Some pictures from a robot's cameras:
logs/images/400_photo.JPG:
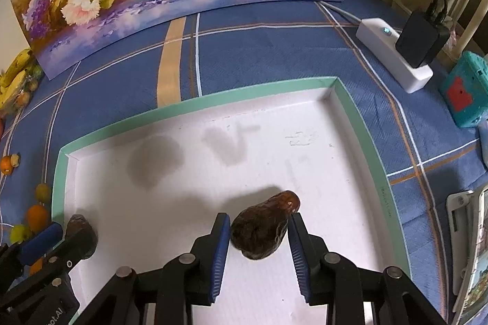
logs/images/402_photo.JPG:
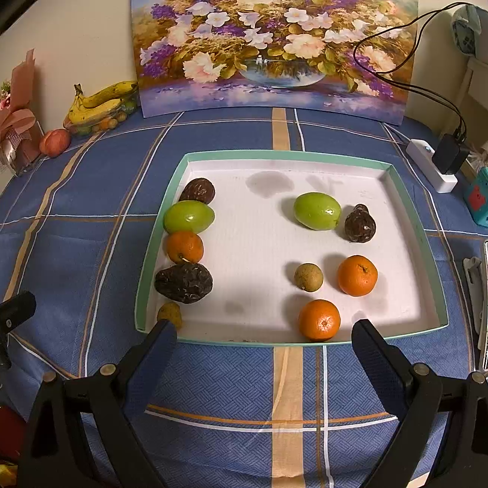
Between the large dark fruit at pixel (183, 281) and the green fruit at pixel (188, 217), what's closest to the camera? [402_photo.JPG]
the large dark fruit

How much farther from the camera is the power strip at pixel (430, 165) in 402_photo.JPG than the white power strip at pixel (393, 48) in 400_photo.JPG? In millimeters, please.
104 mm

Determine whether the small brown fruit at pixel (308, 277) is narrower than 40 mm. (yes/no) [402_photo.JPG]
yes

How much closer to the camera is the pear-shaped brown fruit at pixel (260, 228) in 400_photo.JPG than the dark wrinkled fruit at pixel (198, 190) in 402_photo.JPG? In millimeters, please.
116 mm

